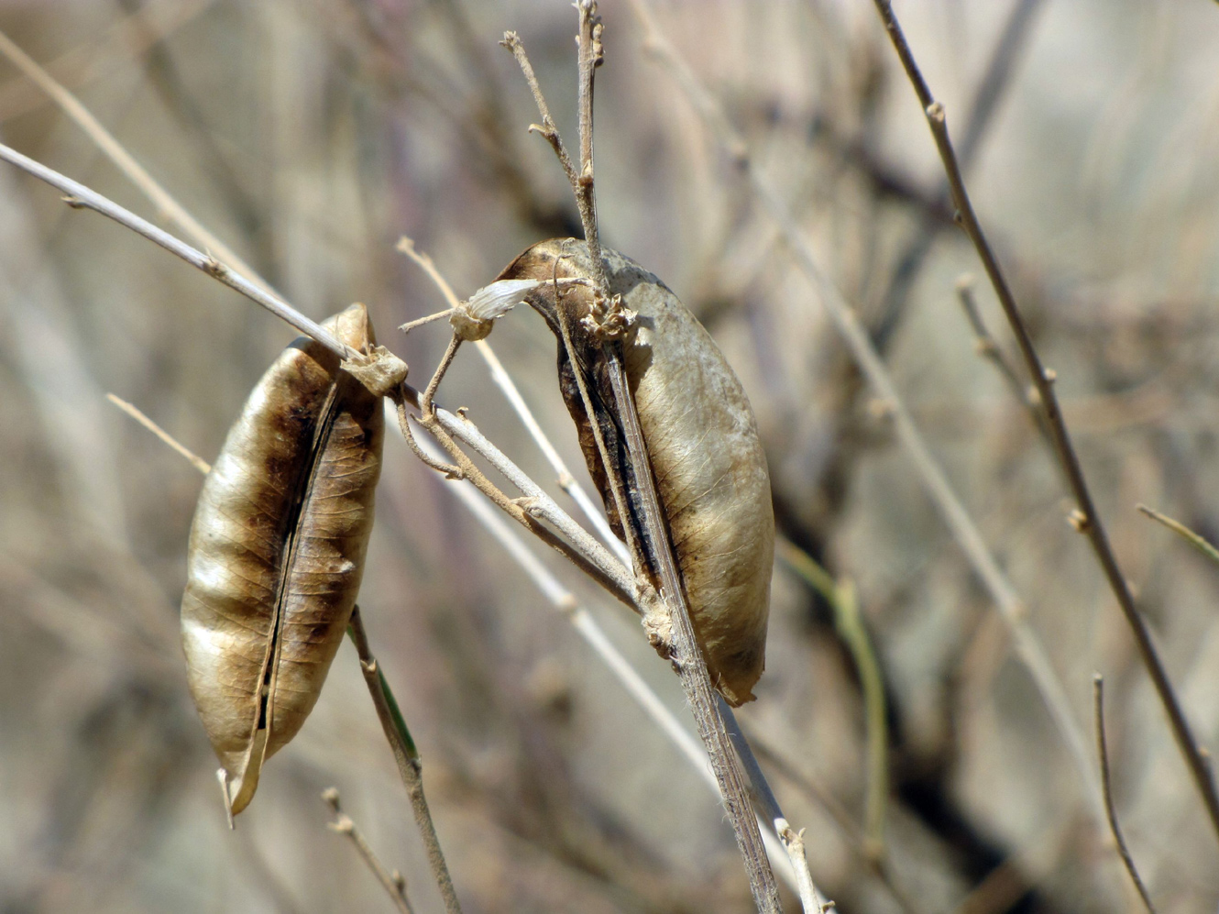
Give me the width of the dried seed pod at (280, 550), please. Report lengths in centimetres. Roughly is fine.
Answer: 1cm
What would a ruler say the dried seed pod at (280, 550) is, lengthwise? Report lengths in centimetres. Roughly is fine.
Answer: 3cm
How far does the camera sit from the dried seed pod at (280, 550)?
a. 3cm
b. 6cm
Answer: b. 6cm
